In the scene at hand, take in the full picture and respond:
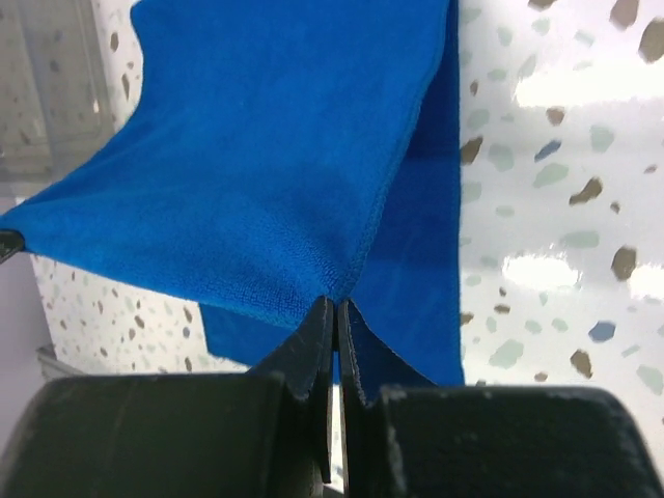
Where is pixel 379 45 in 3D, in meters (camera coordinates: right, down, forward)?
(0.025, -0.135, 0.261)

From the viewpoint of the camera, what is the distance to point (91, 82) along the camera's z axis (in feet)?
1.527

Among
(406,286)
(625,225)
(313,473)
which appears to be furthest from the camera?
(406,286)

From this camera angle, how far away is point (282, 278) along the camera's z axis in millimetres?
167

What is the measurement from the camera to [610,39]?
0.709ft

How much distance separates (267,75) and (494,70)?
0.533 feet

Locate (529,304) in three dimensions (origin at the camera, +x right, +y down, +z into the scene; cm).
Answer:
(12.8, 3.3, 27.4)

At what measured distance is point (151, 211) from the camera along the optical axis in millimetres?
243

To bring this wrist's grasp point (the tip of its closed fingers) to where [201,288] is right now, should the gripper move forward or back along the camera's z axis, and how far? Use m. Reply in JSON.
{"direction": "forward", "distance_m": 0.038}

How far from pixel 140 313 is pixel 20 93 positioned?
35.0 cm

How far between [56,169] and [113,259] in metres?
0.422

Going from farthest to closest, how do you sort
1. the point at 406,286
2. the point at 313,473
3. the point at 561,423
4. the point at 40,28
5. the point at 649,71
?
the point at 40,28
the point at 406,286
the point at 649,71
the point at 313,473
the point at 561,423

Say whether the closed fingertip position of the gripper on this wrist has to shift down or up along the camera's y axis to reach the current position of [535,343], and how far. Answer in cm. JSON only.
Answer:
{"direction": "down", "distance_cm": 4.3}

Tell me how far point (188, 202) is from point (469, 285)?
196 millimetres

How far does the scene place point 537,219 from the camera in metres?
0.258

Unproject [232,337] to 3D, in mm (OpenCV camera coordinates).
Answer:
(-117, 90, 445)

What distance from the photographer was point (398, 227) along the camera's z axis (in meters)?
0.307

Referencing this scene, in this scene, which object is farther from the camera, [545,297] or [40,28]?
[40,28]

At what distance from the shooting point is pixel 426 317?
0.313 m

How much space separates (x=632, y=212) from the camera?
0.230 meters

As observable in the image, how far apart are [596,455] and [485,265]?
10.47 inches

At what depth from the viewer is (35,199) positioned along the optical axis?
0.986 ft

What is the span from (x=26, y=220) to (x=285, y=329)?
227 millimetres

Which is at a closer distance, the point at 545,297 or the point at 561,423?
the point at 561,423

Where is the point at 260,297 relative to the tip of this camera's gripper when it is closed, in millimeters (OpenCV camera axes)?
(-31, -1, 19)

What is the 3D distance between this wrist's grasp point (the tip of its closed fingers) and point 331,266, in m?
0.016

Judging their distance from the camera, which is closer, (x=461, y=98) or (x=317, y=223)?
(x=317, y=223)
